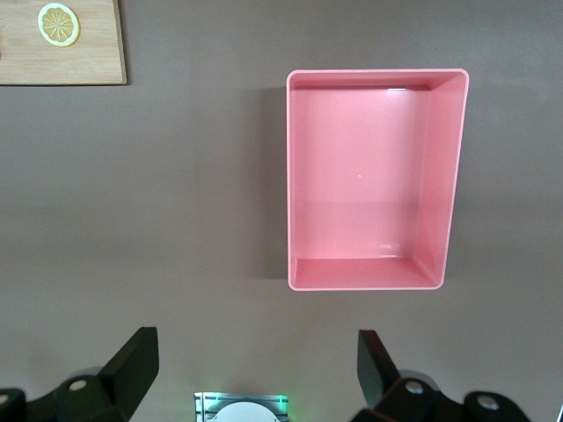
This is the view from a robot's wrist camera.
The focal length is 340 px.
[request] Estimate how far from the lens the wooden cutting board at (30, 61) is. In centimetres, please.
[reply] Its depth is about 52.6 cm.
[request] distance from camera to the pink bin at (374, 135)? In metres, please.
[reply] Maybe 0.558 m.
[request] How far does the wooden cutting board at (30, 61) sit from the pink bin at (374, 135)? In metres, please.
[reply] My estimate is 0.555 m.
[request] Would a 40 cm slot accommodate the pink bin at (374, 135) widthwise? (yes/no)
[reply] yes
